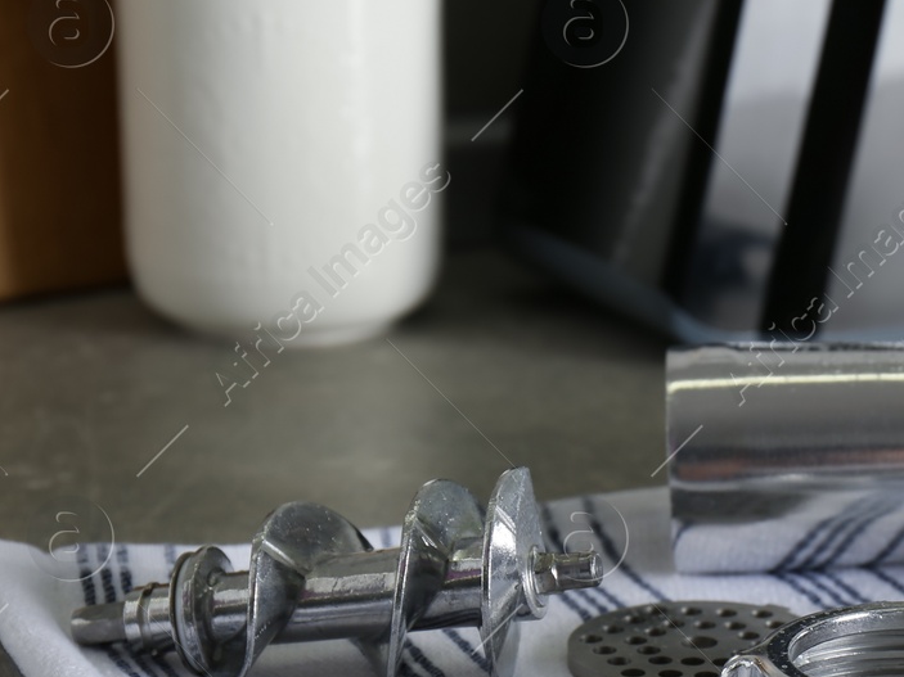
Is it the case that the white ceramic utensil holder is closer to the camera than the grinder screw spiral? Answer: no
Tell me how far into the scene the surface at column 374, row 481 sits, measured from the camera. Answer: 0.957 meters
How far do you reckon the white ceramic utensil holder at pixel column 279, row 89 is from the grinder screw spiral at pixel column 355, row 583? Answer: 0.279 meters
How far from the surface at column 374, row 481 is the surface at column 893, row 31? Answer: 0.210 meters
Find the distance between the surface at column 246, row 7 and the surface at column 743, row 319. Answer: 0.173 meters
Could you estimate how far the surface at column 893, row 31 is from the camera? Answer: 1.041 meters
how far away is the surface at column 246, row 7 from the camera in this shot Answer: 1.026 meters
